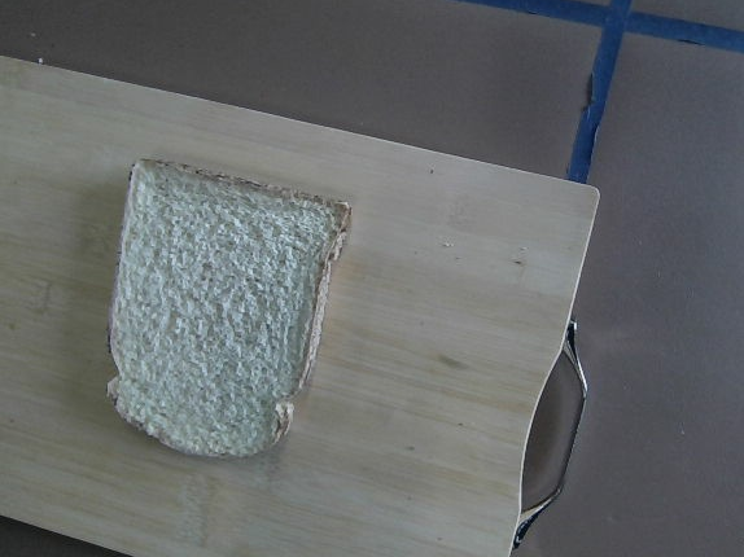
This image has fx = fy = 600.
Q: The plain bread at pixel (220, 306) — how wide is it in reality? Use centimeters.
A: 10.7 cm
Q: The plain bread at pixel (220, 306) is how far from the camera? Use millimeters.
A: 300 mm
